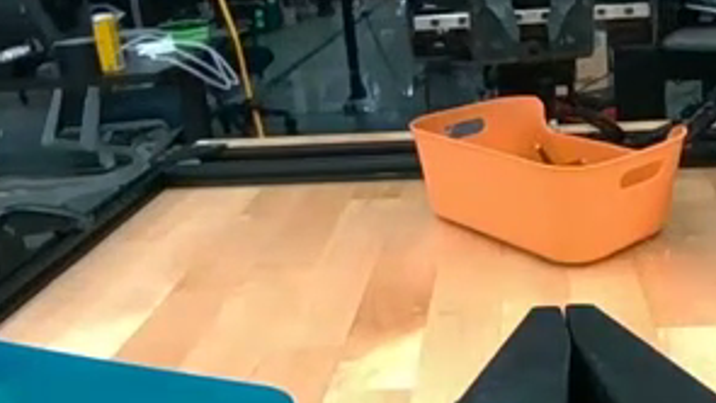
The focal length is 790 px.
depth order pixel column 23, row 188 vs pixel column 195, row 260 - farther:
pixel column 23, row 188
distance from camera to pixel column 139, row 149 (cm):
323.5
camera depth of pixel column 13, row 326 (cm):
55.9
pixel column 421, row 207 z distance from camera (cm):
69.4
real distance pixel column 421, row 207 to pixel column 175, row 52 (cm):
165.1
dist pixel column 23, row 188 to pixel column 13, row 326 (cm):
339.2
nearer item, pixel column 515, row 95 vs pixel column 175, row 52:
pixel column 515, row 95
